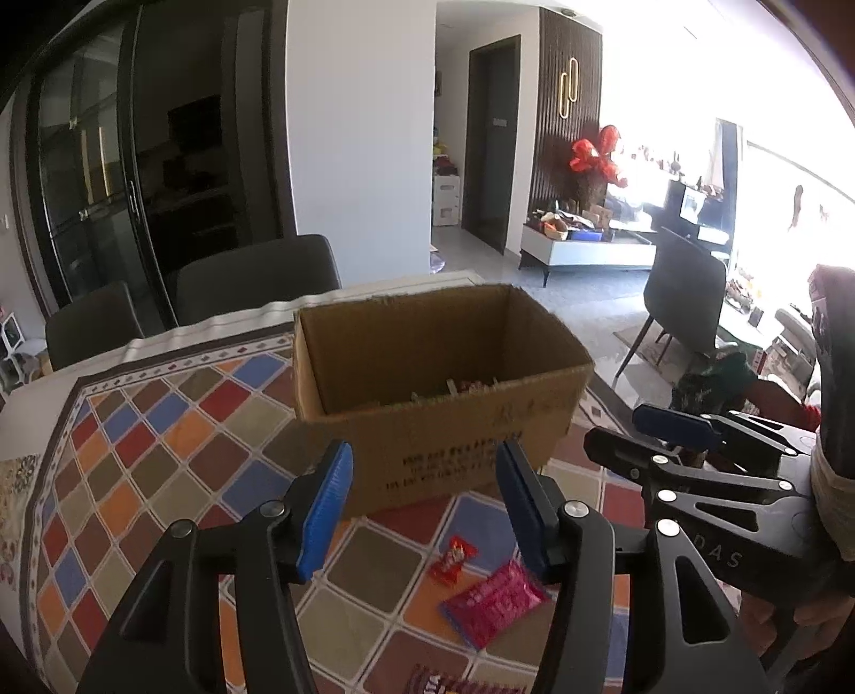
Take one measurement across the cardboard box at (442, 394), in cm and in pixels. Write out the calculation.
True size ~ 19.7 cm
Endpoints: (429, 293), (455, 492)
Apparent size = sqrt((455 - 429)**2 + (492 - 293)**2) = 201 px
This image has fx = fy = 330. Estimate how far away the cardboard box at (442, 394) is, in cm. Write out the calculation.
Distance = focal length * true size / apparent size = 330 * 19.7 / 201 = 32.3 cm
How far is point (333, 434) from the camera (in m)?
0.200
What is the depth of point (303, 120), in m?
0.925
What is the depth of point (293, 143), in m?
0.969
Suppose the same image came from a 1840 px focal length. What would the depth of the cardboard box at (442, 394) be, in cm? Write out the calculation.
Distance = focal length * true size / apparent size = 1840 * 19.7 / 201 = 180.3 cm
